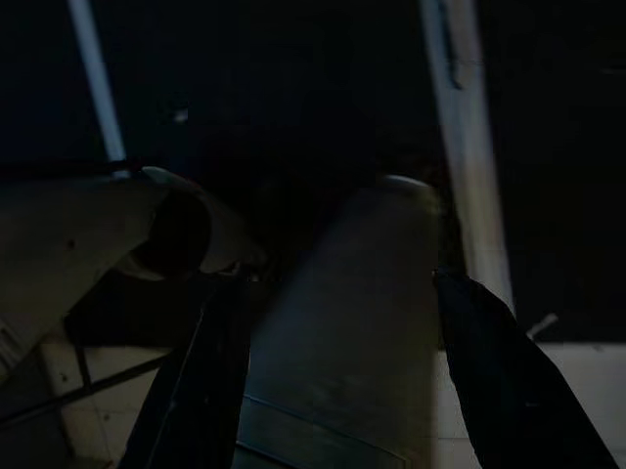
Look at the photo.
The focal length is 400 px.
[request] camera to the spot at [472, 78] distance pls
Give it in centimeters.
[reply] That's 56.9 centimeters.
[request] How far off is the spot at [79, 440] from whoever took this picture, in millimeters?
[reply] Looks like 1009 millimeters.
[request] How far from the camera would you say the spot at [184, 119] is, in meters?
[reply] Close to 0.743 meters.
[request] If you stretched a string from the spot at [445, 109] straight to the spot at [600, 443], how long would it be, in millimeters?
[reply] About 586 millimeters, straight-line.
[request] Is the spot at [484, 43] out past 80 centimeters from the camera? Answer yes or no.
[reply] no
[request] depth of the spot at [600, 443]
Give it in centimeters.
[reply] Approximately 6.2 centimeters.
